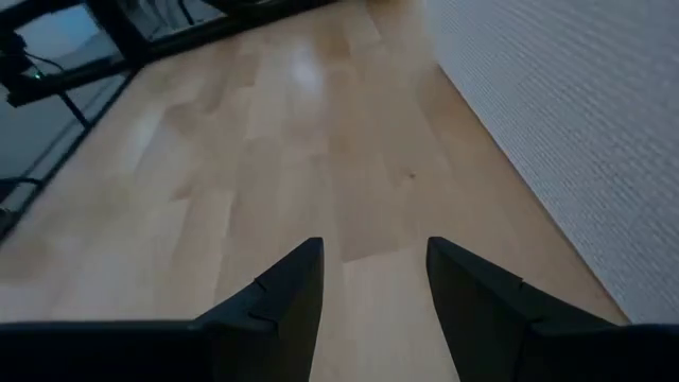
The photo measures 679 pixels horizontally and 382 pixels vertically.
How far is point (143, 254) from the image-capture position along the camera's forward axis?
0.26 meters

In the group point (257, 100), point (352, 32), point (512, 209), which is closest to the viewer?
point (512, 209)

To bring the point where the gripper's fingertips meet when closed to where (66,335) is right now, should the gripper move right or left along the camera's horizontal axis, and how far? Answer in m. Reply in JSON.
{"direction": "left", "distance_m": 0.039}

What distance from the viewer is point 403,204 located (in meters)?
0.23

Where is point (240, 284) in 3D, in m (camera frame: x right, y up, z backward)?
(-0.065, -0.059, -0.219)

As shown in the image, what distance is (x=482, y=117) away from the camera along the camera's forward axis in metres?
0.26

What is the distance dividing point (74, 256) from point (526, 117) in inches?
13.86

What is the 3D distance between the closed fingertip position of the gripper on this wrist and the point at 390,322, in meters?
0.08

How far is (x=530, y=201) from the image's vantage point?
20.5cm

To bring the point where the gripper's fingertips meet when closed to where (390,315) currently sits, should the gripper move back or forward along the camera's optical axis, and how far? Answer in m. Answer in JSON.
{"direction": "forward", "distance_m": 0.070}

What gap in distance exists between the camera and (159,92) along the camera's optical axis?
1.696ft

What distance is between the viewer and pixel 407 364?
0.526ft

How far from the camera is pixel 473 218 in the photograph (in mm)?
208

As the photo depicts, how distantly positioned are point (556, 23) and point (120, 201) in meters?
0.36

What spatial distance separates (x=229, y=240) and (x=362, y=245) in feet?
0.33

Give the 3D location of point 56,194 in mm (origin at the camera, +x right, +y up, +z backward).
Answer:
(-312, -2, -373)

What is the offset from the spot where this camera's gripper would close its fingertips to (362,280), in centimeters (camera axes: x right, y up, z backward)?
(0.2, -3.2, -8.9)

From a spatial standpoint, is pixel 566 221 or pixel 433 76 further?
pixel 433 76

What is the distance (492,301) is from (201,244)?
232 millimetres

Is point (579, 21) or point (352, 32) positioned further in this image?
point (352, 32)

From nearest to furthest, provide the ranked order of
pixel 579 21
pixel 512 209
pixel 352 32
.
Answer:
pixel 579 21
pixel 512 209
pixel 352 32

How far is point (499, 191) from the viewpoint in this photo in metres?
0.22

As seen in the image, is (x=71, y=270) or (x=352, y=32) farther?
(x=352, y=32)

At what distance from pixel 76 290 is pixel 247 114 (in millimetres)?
228

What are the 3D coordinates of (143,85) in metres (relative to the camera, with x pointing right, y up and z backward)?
(-0.327, 0.178, -0.564)

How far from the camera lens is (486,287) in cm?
7.1

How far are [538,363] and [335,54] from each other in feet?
1.45
